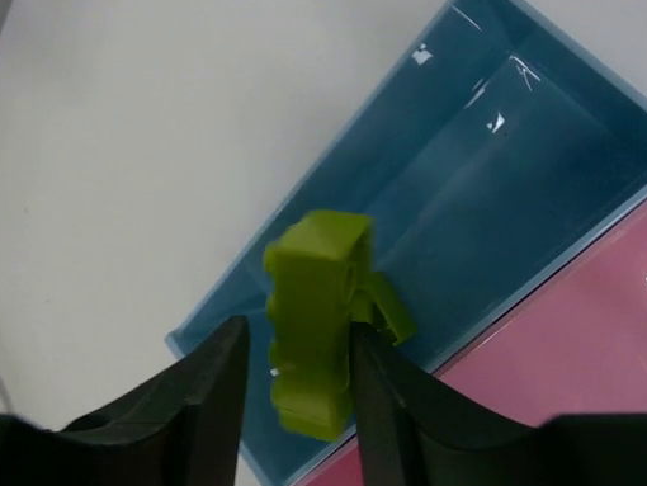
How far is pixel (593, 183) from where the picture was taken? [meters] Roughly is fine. 0.18 meters
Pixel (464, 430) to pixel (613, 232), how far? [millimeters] 83 millimeters
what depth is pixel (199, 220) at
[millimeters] 281 millimeters
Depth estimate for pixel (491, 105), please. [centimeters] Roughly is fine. 20 centimeters
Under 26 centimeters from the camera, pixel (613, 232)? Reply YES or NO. YES
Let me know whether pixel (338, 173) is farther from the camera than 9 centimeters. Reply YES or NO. YES
